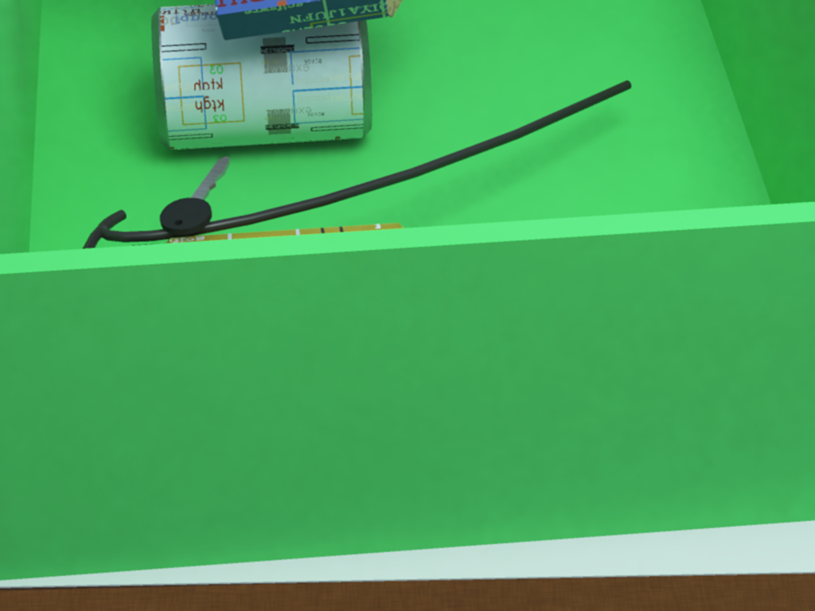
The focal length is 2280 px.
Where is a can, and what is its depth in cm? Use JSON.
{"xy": [257, 82], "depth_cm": 115.3}
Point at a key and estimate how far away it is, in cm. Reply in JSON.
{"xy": [195, 207], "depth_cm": 105.8}
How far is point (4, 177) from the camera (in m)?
1.046
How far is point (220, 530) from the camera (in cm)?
96.8
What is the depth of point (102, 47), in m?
1.274
